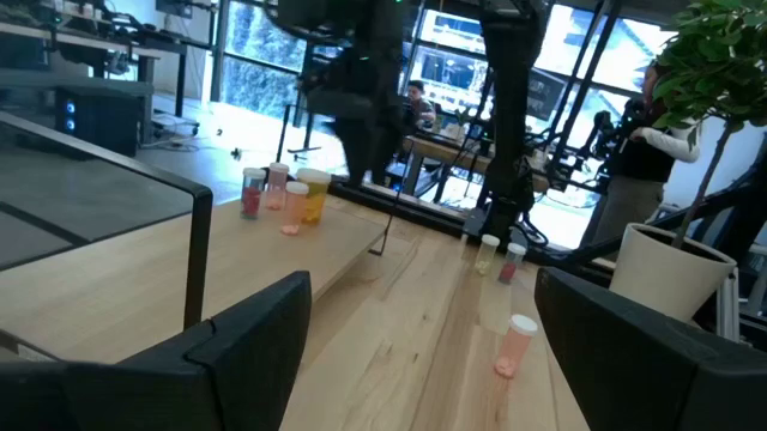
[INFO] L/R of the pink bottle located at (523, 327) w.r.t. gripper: Right
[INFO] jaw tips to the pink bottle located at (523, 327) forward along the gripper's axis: 0.226 m
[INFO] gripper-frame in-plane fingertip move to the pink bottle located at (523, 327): 0.123 m to the right, then 0.175 m down
